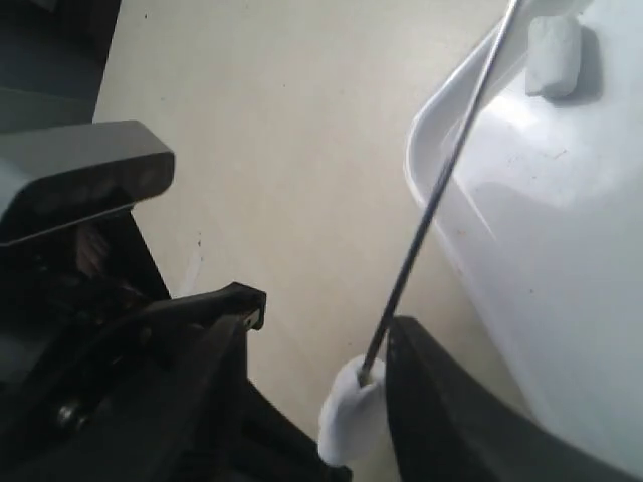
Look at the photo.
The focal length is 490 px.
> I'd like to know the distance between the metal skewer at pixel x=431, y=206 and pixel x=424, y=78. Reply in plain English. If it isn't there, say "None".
Around 6.7 centimetres, point to point.
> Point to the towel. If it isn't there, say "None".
None
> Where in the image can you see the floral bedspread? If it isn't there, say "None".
None
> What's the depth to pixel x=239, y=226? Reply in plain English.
Roughly 37.8 centimetres from the viewpoint.
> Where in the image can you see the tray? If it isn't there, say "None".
x=563, y=252
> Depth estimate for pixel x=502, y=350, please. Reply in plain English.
It's about 19.4 centimetres away.
